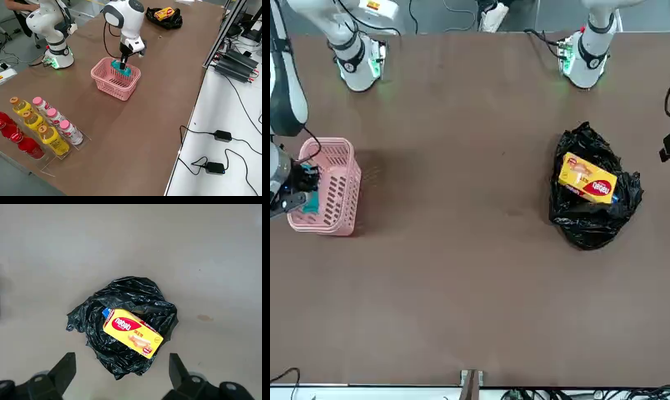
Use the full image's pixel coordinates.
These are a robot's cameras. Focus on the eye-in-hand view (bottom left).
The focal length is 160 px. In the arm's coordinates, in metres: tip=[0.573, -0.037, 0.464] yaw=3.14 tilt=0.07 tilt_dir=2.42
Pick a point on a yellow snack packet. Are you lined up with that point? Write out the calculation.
Yellow snack packet: at (133, 332)
Where the gripper would land: (125, 303)
Offset right in the image ≈ 0.025 m
Offset up in the image ≈ -0.112 m
Image right, in the arm's axes = (cos(yaw), sin(yaw)) = (cos(3.14), sin(3.14)) = (-1.000, 0.002)
Image up, in the arm's axes = (-sin(yaw), cos(yaw)) = (-0.002, -1.000)
Move = offset right * image right + offset up * image up = 0.025 * (-1.000, 0.002) + (-0.112) * (-0.002, -1.000) = (-0.025, 0.112) m
New position = tip + move = (0.573, -0.037) + (-0.025, 0.112) = (0.548, 0.075) m
Length of the move = sqrt((-0.025)^2 + 0.112^2) = 0.115 m
Lined up (within 0.02 m)? 0.115 >= 0.02, so no
